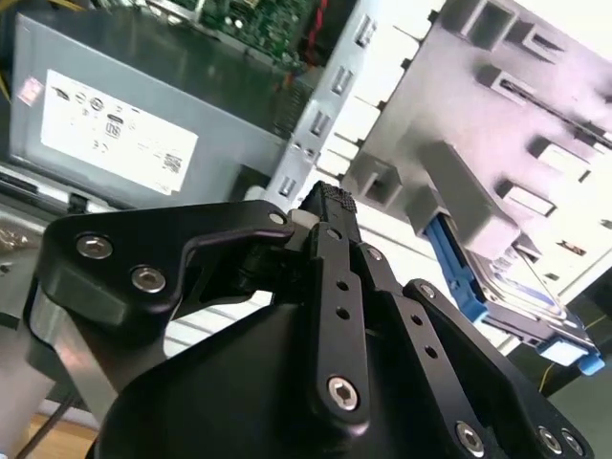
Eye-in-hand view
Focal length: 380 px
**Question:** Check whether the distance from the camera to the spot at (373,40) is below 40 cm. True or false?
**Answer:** True

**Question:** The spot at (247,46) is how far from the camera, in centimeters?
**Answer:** Around 30.6 cm

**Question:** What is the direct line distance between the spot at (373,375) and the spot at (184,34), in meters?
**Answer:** Around 0.280 m

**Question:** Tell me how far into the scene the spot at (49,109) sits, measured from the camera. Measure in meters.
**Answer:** Around 0.196 m

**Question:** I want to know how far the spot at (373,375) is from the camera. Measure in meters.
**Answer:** Around 0.080 m

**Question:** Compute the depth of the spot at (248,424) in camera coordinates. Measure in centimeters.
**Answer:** Around 6.0 cm

